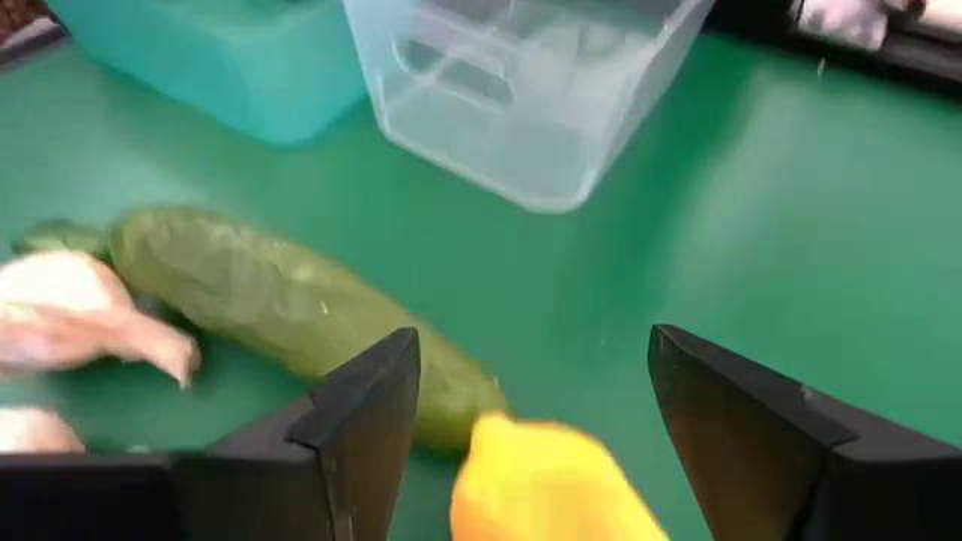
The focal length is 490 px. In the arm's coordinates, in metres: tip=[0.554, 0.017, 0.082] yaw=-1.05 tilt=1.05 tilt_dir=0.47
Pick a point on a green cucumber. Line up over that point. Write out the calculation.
Green cucumber: pixel (286, 307)
Where the gripper would land: (501, 429)
Error right in the image ≈ -0.074 m
Error up in the image ≈ 0.044 m
Image right, in the arm's axes = (cos(yaw), sin(yaw)) = (cos(-1.05), sin(-1.05)) = (0.498, -0.867)
Image up, in the arm's axes = (-sin(yaw), cos(yaw)) = (0.867, 0.498)
Move = error right × image right + error up × image up = -0.074 × (0.498, -0.867) + 0.044 × (0.867, 0.498) = (0.001, 0.086) m
New position = tip + move = (0.554, 0.017) + (0.001, 0.086) = (0.555, 0.103) m
Distance to move = √(0.001² + 0.086²) = 0.086 m
Lined up to begin with (within 0.02 m)? 0.086 ≥ 0.02, so no
